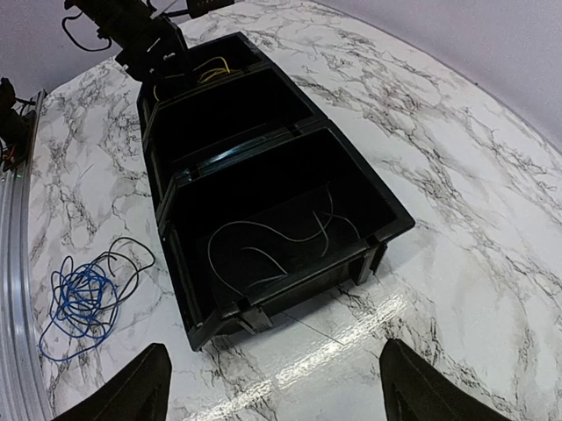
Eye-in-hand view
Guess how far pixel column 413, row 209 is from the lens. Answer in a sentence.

Pixel column 413, row 209 is at a depth of 28.3 centimeters.

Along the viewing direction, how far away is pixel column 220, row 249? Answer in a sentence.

The estimated depth of pixel column 220, row 249 from the camera is 27.9 centimeters.

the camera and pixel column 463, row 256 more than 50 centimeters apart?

no

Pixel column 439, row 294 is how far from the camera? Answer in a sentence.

Along the camera's viewing axis, pixel column 439, row 294 is 23.3 centimeters out.

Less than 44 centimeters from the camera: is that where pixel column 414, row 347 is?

yes

